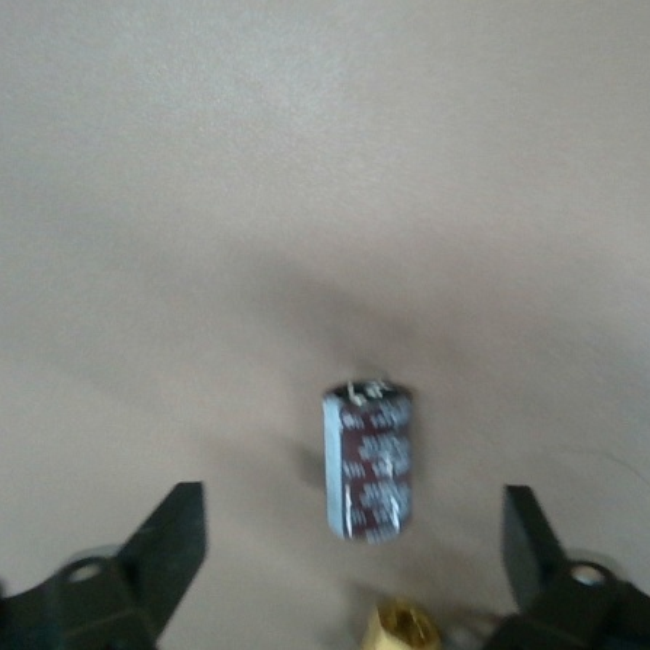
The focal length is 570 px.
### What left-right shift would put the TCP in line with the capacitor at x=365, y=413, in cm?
0.3 centimetres to the right.

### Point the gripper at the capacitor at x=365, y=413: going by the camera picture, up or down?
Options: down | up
up

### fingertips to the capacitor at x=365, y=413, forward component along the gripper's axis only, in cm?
2.0 centimetres.

